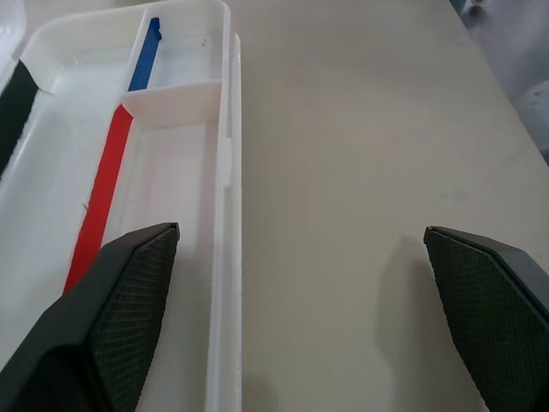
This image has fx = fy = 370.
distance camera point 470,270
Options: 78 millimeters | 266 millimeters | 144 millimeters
78 millimeters
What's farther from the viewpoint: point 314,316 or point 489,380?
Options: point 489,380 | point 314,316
point 314,316
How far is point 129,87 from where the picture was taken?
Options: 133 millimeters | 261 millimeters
133 millimeters
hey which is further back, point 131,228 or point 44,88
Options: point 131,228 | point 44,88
point 44,88
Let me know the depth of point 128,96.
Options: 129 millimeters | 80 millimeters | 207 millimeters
129 millimeters
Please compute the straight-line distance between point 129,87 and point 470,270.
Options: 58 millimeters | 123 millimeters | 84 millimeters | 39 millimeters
123 millimeters
